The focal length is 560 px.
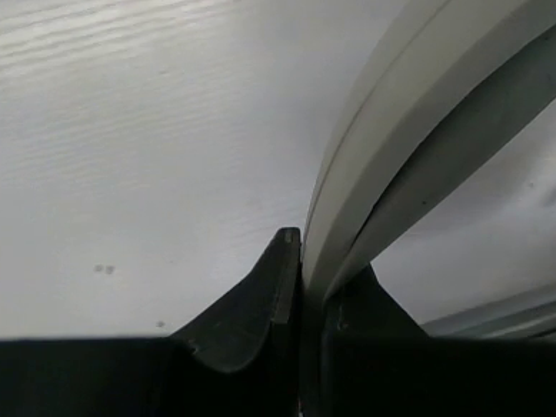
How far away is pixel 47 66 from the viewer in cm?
25.2

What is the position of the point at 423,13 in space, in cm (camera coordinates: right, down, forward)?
(2.4, -3.2, 8.8)

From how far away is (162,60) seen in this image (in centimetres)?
25.2

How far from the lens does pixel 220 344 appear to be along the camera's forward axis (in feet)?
0.25

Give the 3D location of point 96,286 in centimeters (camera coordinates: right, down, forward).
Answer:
(-8.8, 3.8, 29.0)

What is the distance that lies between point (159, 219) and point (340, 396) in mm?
253

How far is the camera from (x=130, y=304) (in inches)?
11.58

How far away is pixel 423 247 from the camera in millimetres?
287

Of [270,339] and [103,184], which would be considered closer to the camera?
[270,339]

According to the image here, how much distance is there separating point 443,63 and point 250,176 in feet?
0.65

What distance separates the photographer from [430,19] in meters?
0.08

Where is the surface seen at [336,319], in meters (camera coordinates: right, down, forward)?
(0.009, 0.017, 0.088)

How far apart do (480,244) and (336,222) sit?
0.721ft

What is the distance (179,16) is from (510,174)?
0.18m

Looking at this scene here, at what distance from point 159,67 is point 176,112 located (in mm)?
21

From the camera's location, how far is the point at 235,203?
0.28 m

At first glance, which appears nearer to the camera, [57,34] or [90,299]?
[57,34]

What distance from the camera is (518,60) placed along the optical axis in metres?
0.08

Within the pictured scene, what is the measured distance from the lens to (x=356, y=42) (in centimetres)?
25.0

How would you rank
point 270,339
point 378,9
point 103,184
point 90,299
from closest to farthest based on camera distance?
1. point 270,339
2. point 378,9
3. point 103,184
4. point 90,299

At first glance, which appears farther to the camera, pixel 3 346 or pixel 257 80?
pixel 257 80

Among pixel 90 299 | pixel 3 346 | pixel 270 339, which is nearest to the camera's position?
pixel 3 346

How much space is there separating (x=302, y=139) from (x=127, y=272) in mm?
108
